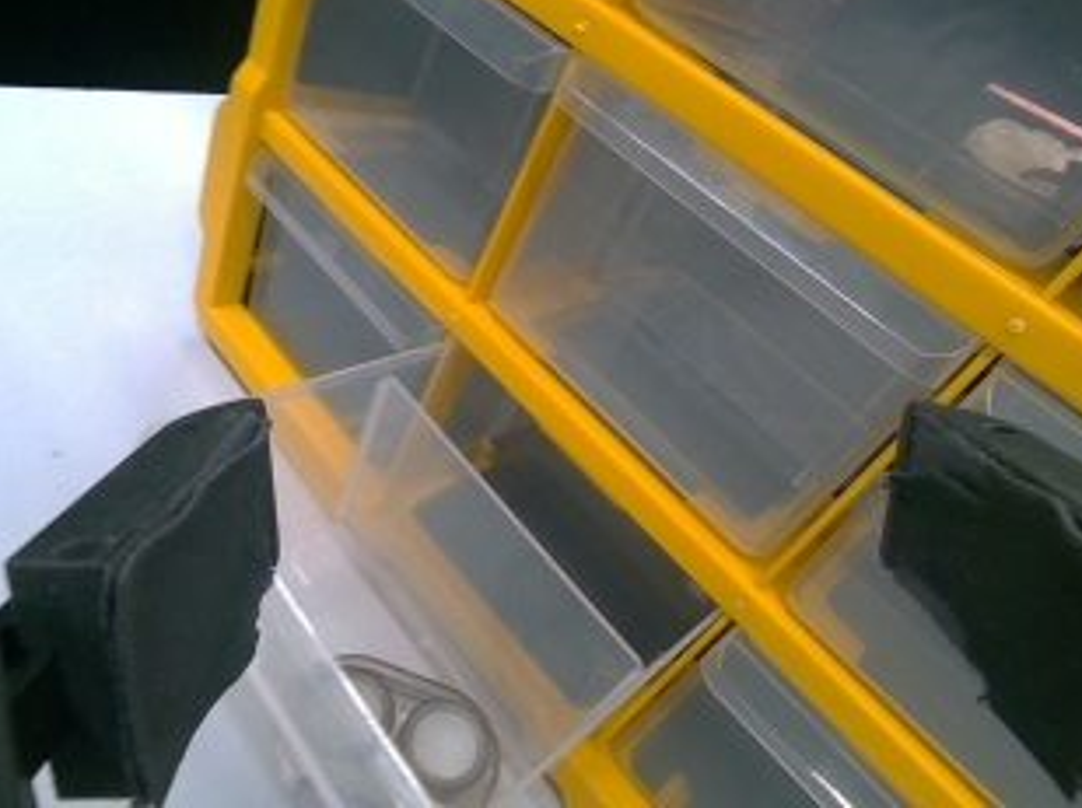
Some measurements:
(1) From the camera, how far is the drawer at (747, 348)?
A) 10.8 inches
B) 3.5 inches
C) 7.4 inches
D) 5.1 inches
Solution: C
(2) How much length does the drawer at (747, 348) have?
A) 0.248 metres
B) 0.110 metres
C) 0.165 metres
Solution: B
